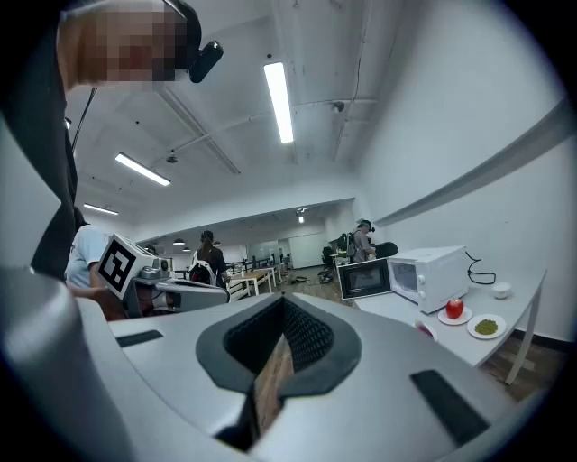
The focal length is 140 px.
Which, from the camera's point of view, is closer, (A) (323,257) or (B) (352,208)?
(B) (352,208)

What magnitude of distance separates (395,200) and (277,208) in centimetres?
236.7

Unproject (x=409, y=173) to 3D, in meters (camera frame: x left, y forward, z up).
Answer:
(-1.613, 1.359, 0.698)

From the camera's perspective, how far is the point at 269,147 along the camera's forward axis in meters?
2.746

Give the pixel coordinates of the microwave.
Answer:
(435, 275)

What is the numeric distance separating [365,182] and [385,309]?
274.6cm

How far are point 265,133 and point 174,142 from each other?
180.0cm

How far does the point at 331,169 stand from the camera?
10.273 ft

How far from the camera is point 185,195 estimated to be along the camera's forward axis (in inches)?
137.25

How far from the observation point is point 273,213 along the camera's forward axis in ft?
10.822

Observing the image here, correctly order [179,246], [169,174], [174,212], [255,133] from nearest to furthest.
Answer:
[255,133]
[169,174]
[174,212]
[179,246]

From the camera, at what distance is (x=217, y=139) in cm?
220.6

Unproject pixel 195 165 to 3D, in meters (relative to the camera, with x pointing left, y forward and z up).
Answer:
(2.260, 2.848, 1.523)

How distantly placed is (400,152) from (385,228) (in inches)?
60.27

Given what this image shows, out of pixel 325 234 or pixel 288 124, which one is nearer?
pixel 288 124

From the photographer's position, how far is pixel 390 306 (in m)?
0.605

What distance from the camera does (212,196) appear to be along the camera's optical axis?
3.385m

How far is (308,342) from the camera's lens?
0.222 ft
